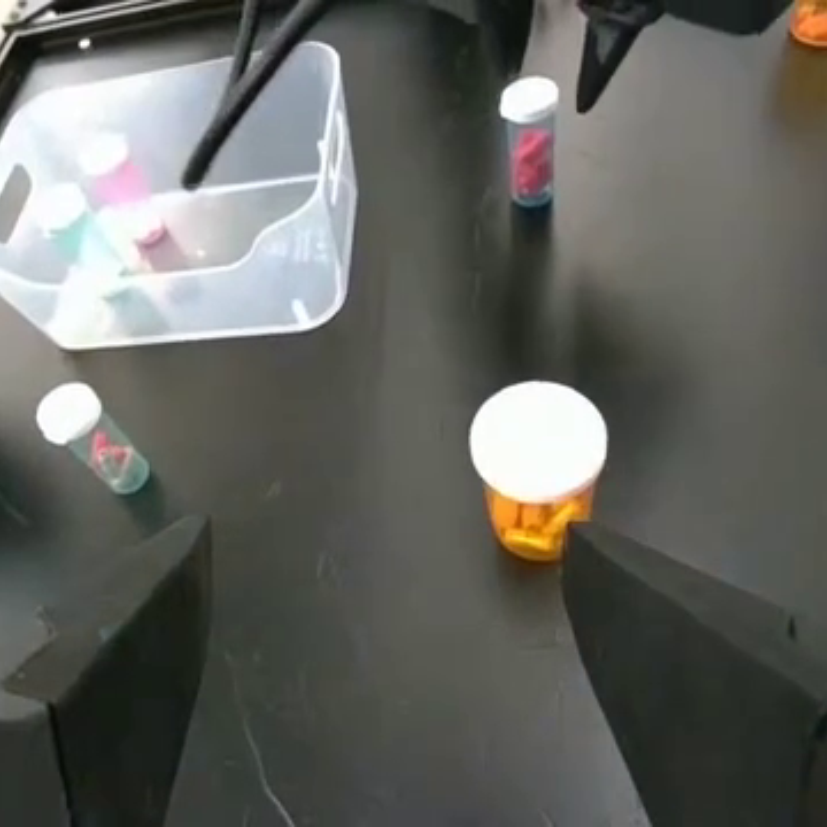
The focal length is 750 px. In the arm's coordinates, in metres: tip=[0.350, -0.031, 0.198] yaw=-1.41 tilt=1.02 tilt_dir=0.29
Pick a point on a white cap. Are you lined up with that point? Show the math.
White cap: pixel (538, 433)
Where the gripper would land, going straight down: (468, 804)
Gap right in the image: about 0.039 m
Gap up in the image: about 0.100 m
Image right, in the arm's axes = (cos(yaw), sin(yaw)) = (cos(-1.41), sin(-1.41)) = (0.160, -0.987)
Image up, in the arm's axes = (-sin(yaw), cos(yaw)) = (0.987, 0.160)
Move = gap right * image right + gap up * image up = 0.039 * (0.160, -0.987) + 0.100 * (0.987, 0.160) = (0.105, -0.022) m
Target = tip + move = (0.350, -0.031) + (0.105, -0.022) = (0.455, -0.053) m
Length of the move = sqrt(0.105^2 + (-0.022)^2) = 0.107 m
Lined up (within 0.02 m)? 0.107 >= 0.02, so no
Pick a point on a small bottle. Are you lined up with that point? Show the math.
Small bottle: pixel (74, 423)
Where the gripper would land, going straight down: (468, 804)
Gap right in the image: about -0.146 m
Gap up in the image: about 0.140 m
Image right, in the arm's axes = (cos(yaw), sin(yaw)) = (cos(-1.41), sin(-1.41)) = (0.160, -0.987)
Image up, in the arm's axes = (-sin(yaw), cos(yaw)) = (0.987, 0.160)
Move = gap right * image right + gap up * image up = -0.146 * (0.160, -0.987) + 0.140 * (0.987, 0.160) = (0.115, 0.167) m
Target = tip + move = (0.350, -0.031) + (0.115, 0.167) = (0.465, 0.136) m
Length of the move = sqrt(0.115^2 + 0.167^2) = 0.203 m
Lined up (within 0.02 m)? 0.203 >= 0.02, so no
